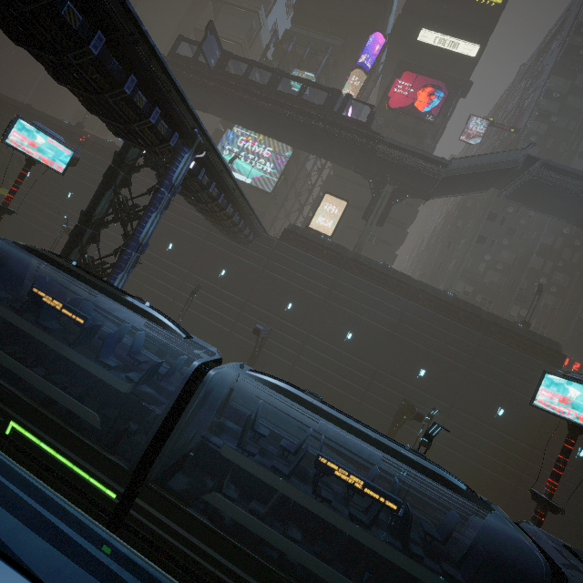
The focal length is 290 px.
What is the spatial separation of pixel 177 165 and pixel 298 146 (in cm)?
2213

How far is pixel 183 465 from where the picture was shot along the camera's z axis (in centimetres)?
891

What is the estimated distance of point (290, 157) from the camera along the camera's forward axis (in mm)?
37500

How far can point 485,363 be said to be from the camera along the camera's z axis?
22.2 m

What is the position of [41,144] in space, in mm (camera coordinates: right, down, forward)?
(-12720, -7484, 14828)

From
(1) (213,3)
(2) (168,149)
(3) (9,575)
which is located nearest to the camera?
(3) (9,575)

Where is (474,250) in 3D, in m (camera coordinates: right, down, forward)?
(20.48, -4.65, 32.69)

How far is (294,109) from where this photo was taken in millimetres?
27391

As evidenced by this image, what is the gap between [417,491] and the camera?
1948cm

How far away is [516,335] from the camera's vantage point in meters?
22.5

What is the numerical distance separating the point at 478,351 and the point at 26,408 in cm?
2569

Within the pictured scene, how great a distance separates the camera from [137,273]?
26.5m

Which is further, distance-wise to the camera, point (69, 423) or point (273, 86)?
point (273, 86)

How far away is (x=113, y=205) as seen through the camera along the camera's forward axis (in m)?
12.7

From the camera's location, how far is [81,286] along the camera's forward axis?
2728 cm

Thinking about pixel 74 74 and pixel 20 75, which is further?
pixel 20 75

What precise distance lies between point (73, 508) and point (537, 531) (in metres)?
14.4

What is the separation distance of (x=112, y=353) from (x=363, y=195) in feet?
112

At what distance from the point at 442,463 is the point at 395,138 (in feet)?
119

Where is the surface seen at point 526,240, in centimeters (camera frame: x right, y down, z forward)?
(2711, -582, 3356)

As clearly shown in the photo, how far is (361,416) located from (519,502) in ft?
39.9

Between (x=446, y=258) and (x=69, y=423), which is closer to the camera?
(x=69, y=423)

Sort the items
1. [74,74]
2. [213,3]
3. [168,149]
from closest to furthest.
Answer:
1. [74,74]
2. [168,149]
3. [213,3]
